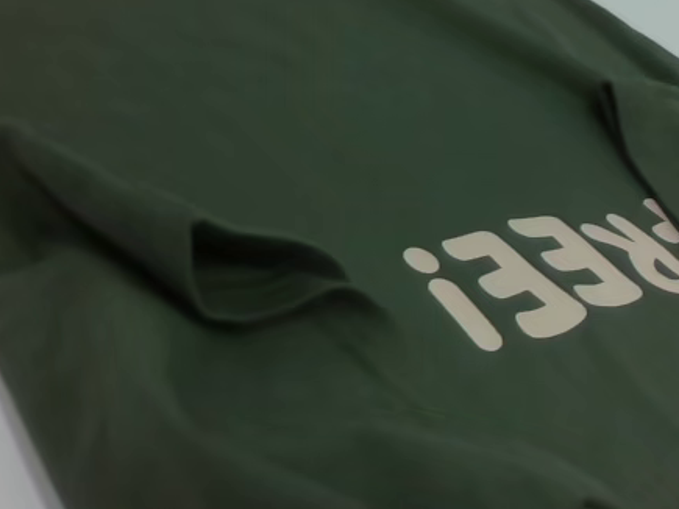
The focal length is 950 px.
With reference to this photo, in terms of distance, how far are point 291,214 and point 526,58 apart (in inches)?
9.04

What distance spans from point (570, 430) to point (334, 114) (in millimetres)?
172

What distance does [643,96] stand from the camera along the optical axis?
477 millimetres

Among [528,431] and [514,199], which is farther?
[514,199]

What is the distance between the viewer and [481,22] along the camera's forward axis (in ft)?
1.699

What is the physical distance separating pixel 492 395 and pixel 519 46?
0.276m

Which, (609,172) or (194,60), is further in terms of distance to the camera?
(609,172)

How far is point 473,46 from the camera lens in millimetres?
505

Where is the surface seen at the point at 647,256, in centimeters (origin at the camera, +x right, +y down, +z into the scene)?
(12.5, 0.1, 39.0)

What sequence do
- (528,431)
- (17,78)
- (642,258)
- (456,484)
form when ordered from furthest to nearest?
(642,258) > (17,78) > (528,431) > (456,484)

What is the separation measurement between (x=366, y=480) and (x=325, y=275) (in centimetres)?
7.0

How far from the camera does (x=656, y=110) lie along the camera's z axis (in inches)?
18.69

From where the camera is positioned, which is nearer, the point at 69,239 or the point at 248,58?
the point at 69,239

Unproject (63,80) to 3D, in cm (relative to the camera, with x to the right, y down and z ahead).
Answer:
(-9.9, -6.3, 34.6)

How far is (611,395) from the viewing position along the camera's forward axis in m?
0.307

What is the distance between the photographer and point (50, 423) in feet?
0.707

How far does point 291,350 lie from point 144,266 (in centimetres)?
4.8

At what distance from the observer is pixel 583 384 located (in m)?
0.306

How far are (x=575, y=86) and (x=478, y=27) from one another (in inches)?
2.43

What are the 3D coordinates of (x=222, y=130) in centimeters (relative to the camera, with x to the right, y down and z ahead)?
(-4.4, -4.6, 35.7)

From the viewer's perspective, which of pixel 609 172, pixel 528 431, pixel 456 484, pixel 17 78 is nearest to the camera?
pixel 456 484

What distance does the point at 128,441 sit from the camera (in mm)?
205

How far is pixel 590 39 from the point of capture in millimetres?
575
